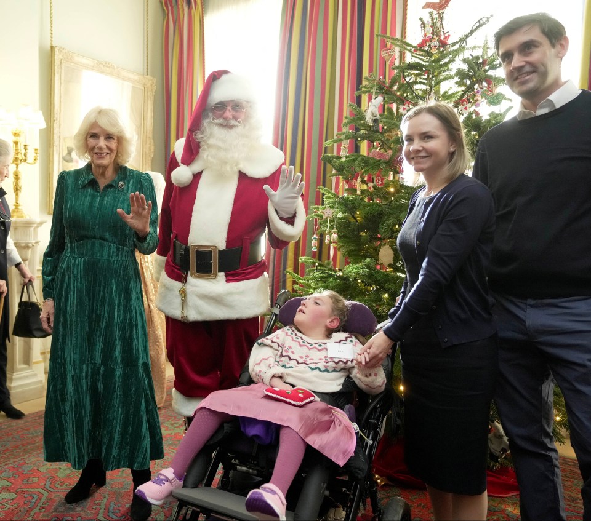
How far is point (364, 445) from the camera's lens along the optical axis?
5.85 feet

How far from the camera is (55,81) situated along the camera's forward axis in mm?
4387

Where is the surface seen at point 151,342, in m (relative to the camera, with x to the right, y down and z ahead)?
(-0.96, 0.55, 3.47)

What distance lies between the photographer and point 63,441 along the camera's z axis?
86.5 inches

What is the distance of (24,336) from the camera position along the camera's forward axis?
3.19 meters

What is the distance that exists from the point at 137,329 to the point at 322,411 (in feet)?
3.06

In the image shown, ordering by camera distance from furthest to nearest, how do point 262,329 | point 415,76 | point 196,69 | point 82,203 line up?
point 196,69
point 262,329
point 415,76
point 82,203

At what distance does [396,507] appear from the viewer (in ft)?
5.62

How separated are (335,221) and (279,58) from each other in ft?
7.17

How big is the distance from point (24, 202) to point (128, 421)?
2.49m

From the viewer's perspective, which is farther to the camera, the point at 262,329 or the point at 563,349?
the point at 262,329

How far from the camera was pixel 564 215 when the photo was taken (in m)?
1.63

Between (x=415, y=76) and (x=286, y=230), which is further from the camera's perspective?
(x=415, y=76)

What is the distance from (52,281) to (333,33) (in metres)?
3.03

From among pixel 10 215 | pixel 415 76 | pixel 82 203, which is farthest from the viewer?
pixel 10 215

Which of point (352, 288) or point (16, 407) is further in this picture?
point (16, 407)

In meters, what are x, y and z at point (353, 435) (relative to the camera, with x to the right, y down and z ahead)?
(0.18, 0.55, 1.65)

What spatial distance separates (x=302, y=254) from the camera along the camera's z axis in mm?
4320

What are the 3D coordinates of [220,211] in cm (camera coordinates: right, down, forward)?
(-33, -21, 228)

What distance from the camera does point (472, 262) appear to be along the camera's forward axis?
5.40ft

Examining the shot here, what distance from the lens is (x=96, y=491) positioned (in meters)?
2.46

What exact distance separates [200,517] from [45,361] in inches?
109

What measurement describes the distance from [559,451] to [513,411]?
5.93 ft
